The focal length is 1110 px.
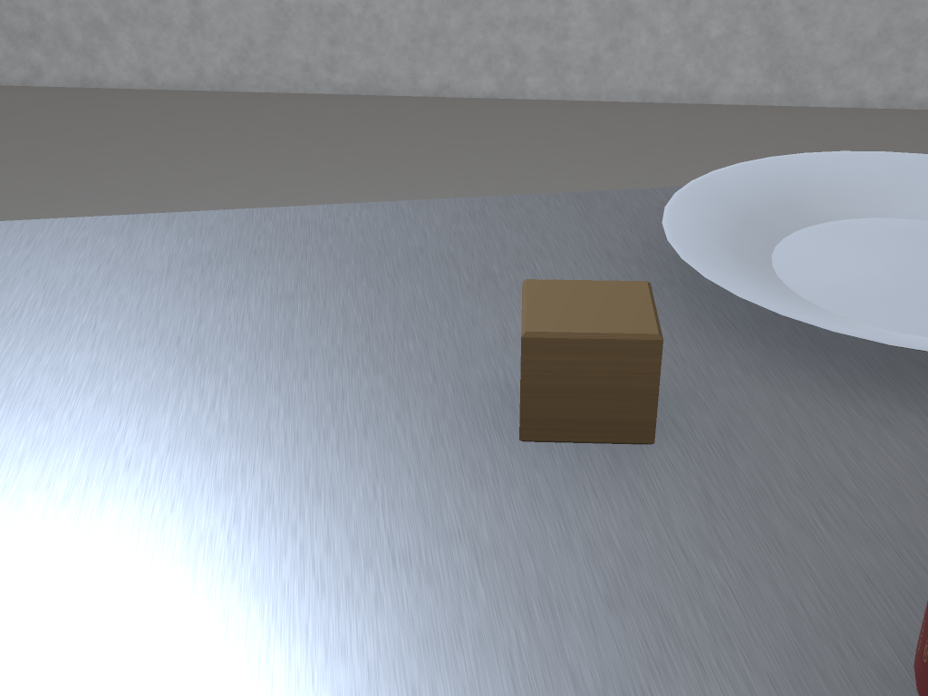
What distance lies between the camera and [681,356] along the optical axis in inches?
14.45

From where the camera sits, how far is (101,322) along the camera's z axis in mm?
393

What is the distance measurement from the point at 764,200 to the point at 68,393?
0.284 metres

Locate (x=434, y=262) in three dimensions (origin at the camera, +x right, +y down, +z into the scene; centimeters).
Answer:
(-1.2, -3.4, 43.7)

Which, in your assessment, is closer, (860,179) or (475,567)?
(475,567)

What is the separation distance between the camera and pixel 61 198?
9.619ft

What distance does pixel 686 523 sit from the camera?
287 millimetres

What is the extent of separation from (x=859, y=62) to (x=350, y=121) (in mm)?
1641

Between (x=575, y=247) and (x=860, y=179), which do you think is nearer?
(x=575, y=247)

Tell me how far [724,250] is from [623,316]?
119 mm

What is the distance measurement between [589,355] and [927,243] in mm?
205

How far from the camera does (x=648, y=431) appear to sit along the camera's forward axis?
1.038 ft

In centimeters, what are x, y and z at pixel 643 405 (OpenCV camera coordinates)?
(5.0, 1.6, 31.2)

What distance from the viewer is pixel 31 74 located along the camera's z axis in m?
3.934

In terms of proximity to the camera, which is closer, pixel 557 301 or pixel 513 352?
pixel 557 301

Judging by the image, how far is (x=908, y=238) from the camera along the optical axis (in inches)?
17.52

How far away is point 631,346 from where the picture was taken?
11.97 inches
